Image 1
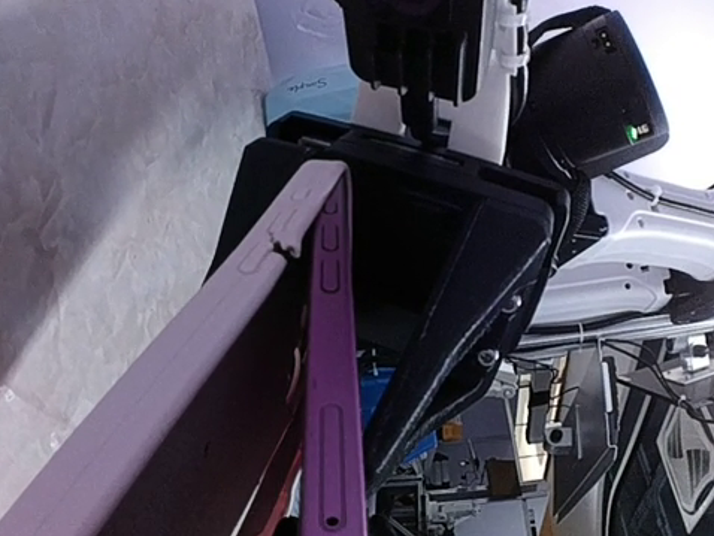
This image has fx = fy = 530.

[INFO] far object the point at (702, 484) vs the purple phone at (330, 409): point at (702, 484)
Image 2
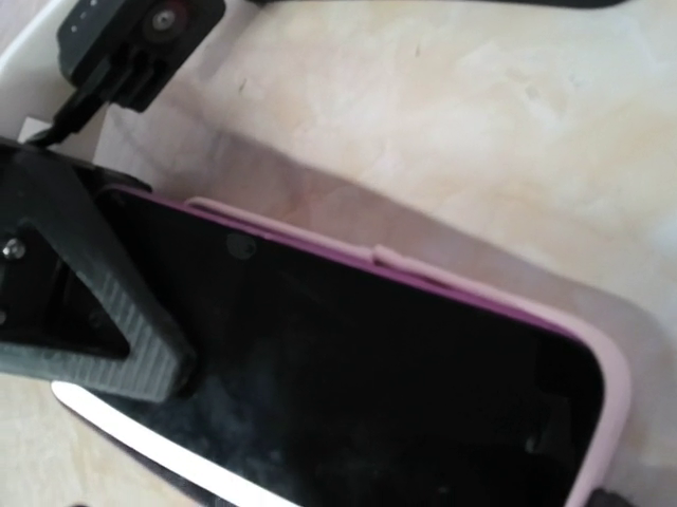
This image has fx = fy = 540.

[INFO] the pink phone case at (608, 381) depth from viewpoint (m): 0.09
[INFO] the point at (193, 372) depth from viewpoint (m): 0.13
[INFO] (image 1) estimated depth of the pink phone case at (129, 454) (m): 0.06
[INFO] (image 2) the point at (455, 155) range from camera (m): 0.13
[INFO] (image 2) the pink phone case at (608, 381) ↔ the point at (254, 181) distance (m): 0.12
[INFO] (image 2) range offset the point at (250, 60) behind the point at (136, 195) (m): 0.04
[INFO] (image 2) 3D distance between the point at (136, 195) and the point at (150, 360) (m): 0.05
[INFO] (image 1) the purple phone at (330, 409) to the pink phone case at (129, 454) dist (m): 0.03
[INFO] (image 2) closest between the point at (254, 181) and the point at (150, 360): point at (150, 360)
